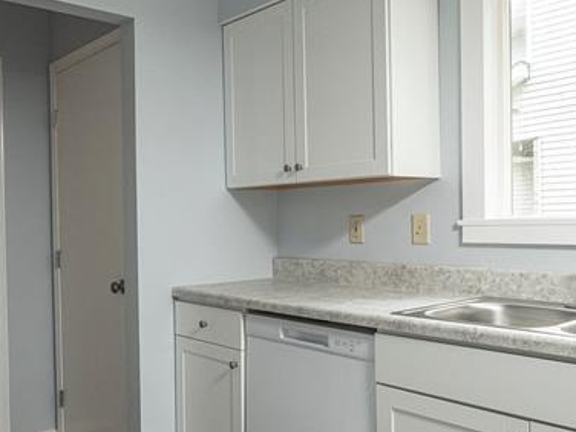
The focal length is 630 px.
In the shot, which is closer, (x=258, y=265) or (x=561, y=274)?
(x=561, y=274)

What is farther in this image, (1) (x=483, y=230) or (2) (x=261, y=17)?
(2) (x=261, y=17)

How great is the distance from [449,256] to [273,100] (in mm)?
941

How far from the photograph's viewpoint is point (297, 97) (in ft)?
8.29

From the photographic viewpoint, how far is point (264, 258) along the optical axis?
3.00 meters

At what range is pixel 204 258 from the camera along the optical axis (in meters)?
2.77

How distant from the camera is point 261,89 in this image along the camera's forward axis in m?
2.69

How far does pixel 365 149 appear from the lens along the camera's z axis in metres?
2.29

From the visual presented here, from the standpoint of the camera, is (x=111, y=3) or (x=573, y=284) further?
(x=111, y=3)

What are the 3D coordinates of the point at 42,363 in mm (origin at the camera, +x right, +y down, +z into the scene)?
(-1333, 800, 3302)

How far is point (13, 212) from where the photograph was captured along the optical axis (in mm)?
3219

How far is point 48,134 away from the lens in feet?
11.0

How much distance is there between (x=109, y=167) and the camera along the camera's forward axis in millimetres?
2884

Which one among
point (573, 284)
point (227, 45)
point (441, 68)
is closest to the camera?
point (573, 284)

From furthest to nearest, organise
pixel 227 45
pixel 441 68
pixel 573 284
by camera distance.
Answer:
pixel 227 45
pixel 441 68
pixel 573 284

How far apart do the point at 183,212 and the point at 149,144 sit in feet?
1.05

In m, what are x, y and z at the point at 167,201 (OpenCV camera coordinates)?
(-0.51, -0.06, 2.64)

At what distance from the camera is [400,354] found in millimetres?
1766

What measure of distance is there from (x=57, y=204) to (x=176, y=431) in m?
1.41

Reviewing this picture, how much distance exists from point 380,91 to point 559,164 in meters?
0.66

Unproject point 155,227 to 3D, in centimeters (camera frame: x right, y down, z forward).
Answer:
(-55, 5, 259)

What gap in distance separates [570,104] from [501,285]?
647 millimetres

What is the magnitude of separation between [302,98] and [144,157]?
677 mm
